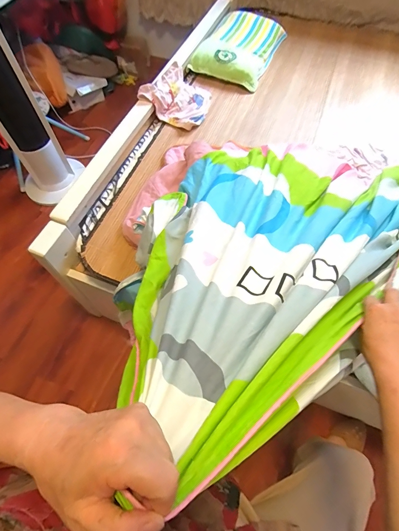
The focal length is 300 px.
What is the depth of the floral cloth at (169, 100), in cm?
100.3
